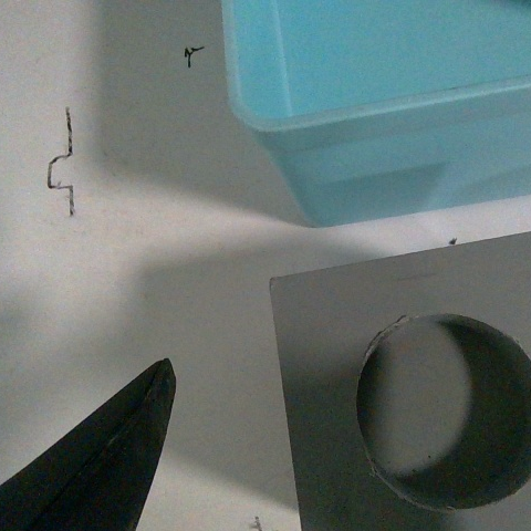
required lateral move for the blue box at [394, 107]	right
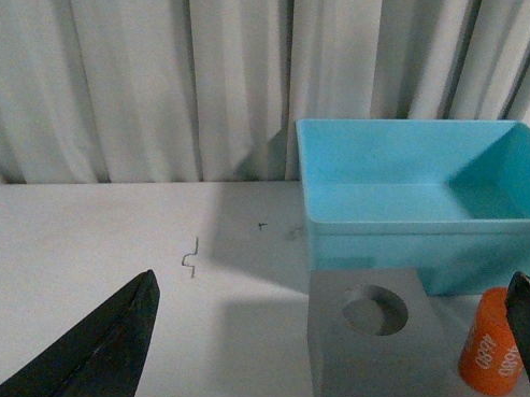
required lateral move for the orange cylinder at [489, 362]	right
